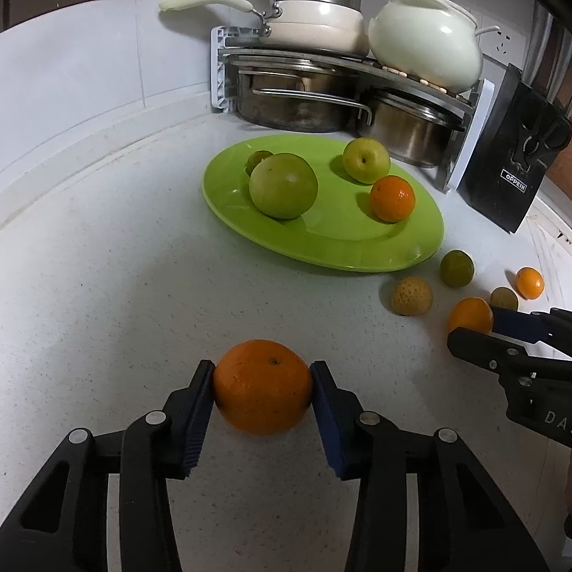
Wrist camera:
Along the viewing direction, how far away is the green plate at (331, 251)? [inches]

6.6

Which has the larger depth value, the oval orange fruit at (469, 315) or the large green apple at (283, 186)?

large green apple

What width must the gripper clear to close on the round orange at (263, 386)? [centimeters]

3.9

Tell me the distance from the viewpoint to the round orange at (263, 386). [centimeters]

9.7

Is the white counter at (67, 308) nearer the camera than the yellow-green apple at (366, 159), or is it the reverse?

white counter

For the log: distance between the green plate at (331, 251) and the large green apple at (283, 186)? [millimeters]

55

